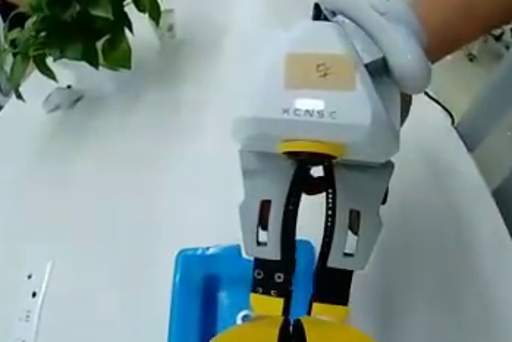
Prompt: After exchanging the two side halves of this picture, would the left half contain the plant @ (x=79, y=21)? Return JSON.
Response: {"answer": "no"}

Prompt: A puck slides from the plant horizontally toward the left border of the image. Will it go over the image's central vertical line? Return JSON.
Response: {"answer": "no"}

